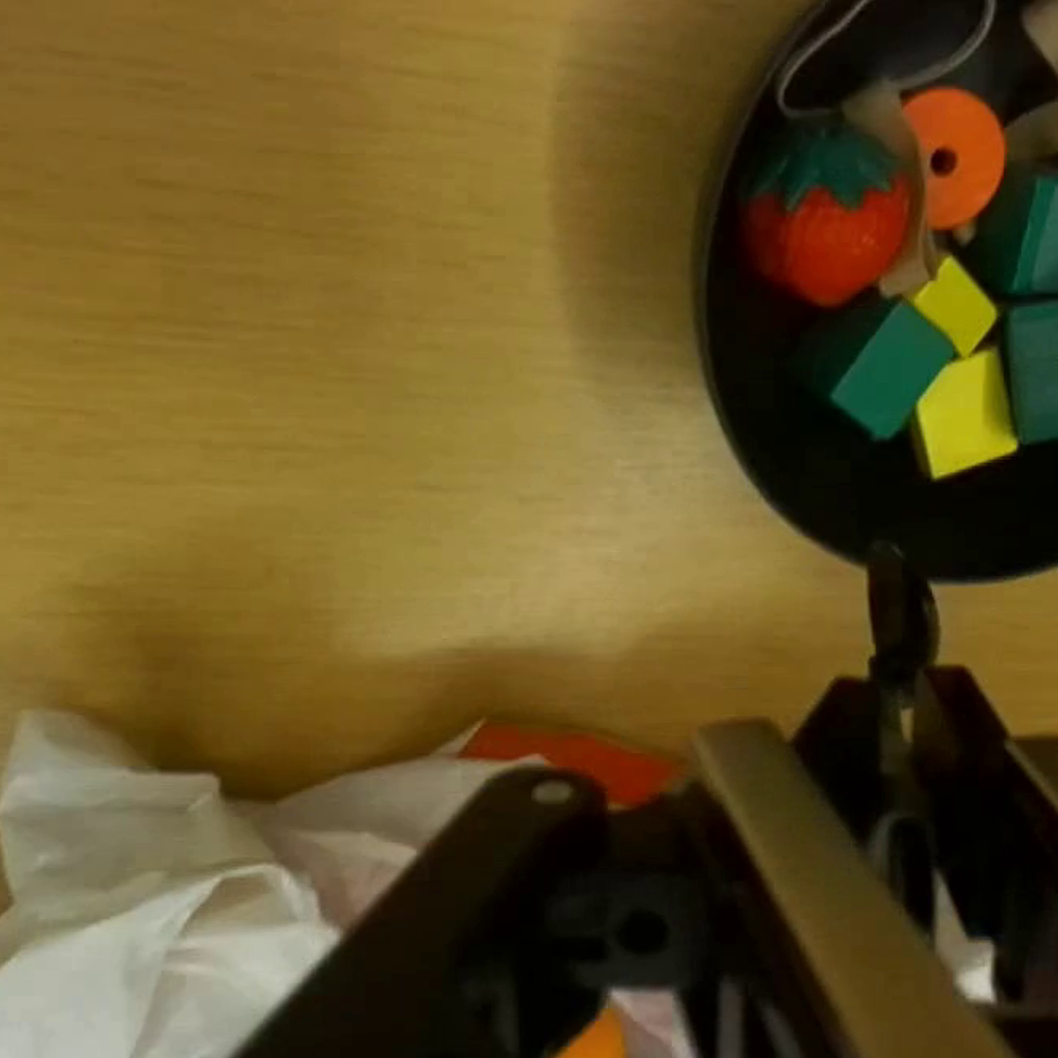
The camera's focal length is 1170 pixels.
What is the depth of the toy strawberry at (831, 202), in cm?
28.2
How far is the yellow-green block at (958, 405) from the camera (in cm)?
34.4
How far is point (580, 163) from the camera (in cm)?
30.9
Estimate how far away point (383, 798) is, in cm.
36.7
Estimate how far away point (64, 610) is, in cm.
33.3
